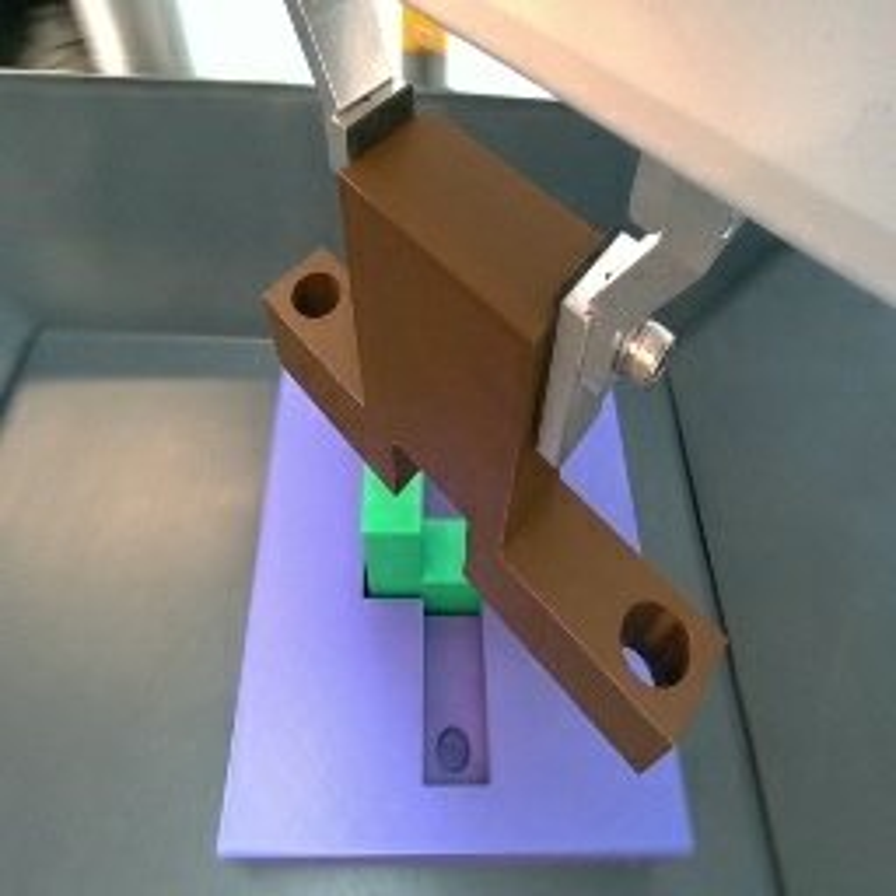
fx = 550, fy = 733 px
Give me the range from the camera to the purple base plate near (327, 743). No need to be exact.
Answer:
28 centimetres
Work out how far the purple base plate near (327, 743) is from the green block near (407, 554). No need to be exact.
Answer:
8 centimetres
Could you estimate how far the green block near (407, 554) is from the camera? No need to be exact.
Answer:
28 centimetres
